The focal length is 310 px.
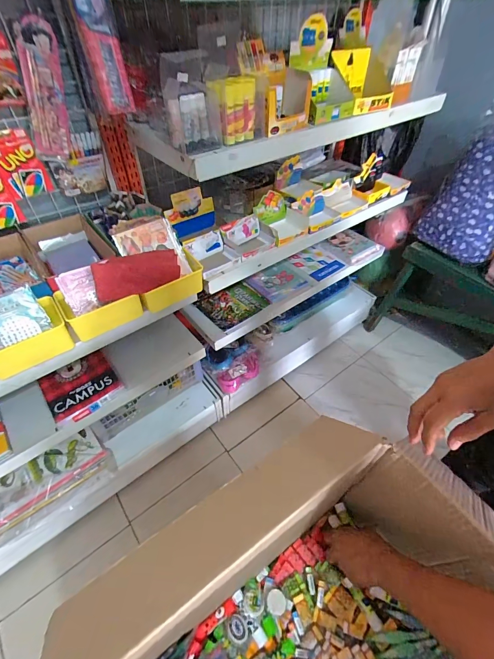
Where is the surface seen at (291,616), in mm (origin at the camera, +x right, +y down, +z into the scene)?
(79, 508, 547)

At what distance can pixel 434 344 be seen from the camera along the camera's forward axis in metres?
1.588

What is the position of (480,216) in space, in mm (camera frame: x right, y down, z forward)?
(847, -411, 1120)

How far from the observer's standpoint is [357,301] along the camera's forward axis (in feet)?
4.893

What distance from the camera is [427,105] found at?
0.941 m

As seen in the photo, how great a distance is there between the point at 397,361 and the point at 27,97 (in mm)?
1616

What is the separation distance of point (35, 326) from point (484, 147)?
1.515m

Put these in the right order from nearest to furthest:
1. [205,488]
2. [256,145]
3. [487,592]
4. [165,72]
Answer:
[487,592], [165,72], [256,145], [205,488]

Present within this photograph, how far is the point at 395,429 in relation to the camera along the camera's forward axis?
1.290 m

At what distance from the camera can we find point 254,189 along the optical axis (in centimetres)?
103.2

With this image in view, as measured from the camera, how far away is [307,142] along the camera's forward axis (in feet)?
2.373

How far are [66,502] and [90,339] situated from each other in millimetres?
582

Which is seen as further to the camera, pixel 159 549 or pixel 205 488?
pixel 205 488

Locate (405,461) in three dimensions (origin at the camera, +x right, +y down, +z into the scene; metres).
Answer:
(0.222, 0.184, 0.431)

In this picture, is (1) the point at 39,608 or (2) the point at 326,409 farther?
(2) the point at 326,409

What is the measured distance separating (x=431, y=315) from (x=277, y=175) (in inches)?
36.65

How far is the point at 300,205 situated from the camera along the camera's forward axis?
3.196 ft

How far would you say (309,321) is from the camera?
138.0 cm

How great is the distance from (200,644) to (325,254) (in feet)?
4.003

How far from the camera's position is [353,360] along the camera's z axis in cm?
153.4

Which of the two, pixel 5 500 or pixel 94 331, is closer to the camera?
pixel 94 331

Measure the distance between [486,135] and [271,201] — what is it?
87.0 cm

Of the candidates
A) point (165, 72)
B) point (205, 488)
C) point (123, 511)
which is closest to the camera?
point (165, 72)
